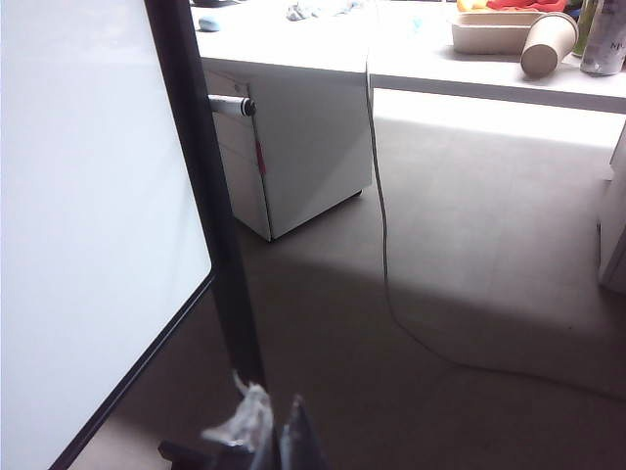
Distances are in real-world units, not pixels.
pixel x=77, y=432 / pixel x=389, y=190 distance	166 cm
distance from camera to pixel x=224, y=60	87 cm
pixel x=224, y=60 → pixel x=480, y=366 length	97 cm
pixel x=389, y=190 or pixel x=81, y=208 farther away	pixel x=389, y=190
